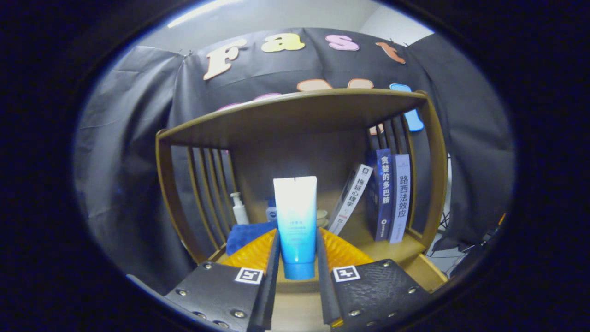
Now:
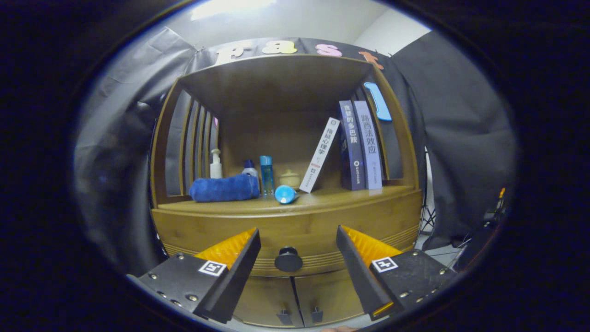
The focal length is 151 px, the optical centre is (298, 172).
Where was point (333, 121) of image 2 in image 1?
[365, 169]
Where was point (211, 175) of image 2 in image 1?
[237, 218]
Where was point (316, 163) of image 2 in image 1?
[343, 214]
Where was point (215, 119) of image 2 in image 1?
[224, 154]
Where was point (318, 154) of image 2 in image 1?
[346, 206]
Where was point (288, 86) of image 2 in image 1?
[309, 120]
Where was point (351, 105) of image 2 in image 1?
[389, 157]
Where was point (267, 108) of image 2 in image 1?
[283, 135]
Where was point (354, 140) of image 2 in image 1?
[386, 200]
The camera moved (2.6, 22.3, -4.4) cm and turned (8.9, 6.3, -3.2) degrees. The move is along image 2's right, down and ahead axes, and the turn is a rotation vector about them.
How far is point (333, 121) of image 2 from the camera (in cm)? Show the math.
Same point in image 1: (365, 169)
Lens distortion: too large to triangulate
Depth by eye ≈ 41.0 cm
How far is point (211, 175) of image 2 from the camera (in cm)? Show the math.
Same point in image 1: (237, 218)
Lens distortion: too large to triangulate
Depth by eye ≈ 45.9 cm
